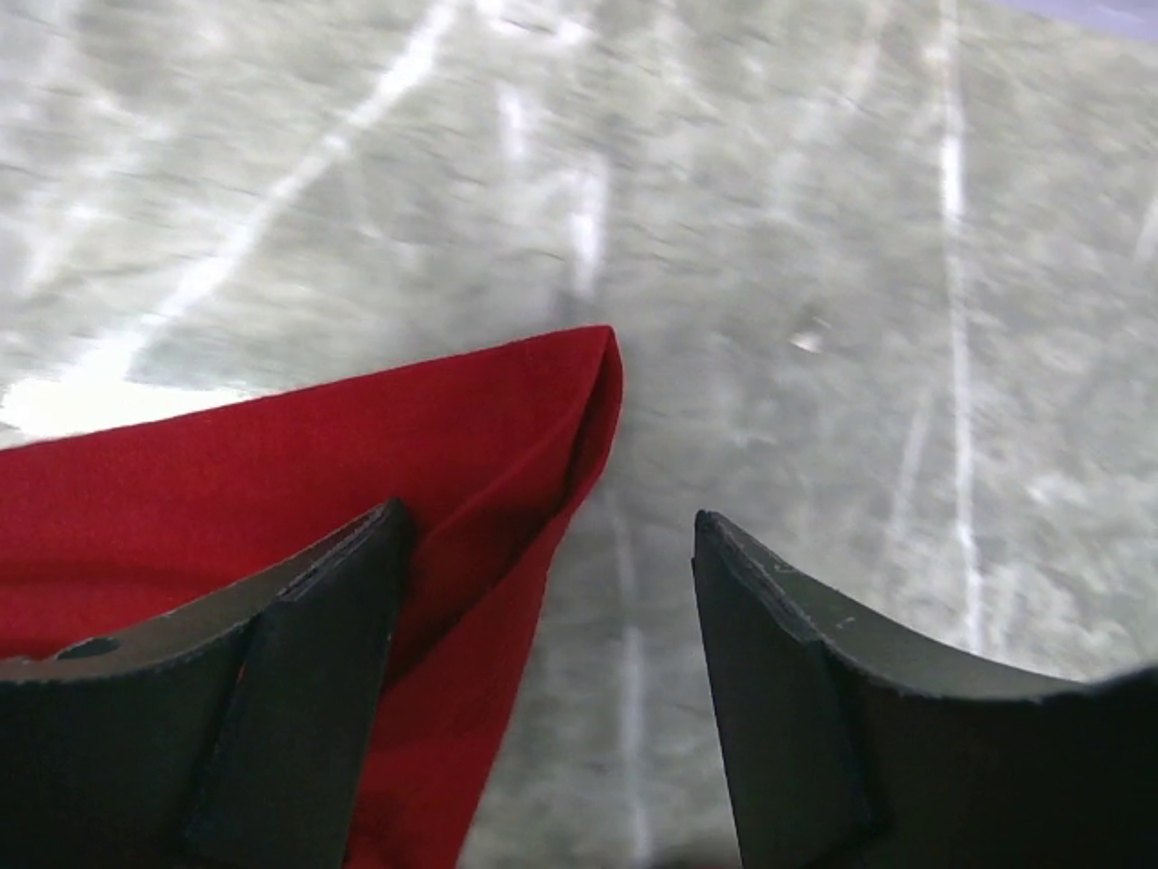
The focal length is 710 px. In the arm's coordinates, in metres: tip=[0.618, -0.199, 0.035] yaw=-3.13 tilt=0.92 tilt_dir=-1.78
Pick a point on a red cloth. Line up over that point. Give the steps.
Red cloth: at (134, 520)
Going straight down, the gripper lands at: (536, 517)
Error right in the image ~ -0.082 m
Error up in the image ~ 0.000 m
Image right, in the arm's axes = (cos(yaw), sin(yaw)) = (cos(-3.13), sin(-3.13)) = (-1.000, -0.012)
Image up, in the arm's axes = (-sin(yaw), cos(yaw)) = (0.012, -1.000)
Move = error right * image right + error up * image up = -0.082 * (-1.000, -0.012) + 0.000 * (0.012, -1.000) = (0.082, 0.001) m
Goal = tip + move = (0.618, -0.199) + (0.082, 0.001) = (0.700, -0.198) m
Length of the move = sqrt(0.082**2 + 0.001**2) = 0.082 m
Lined up before moving (within 0.02 m)? 0.082 >= 0.02, so no
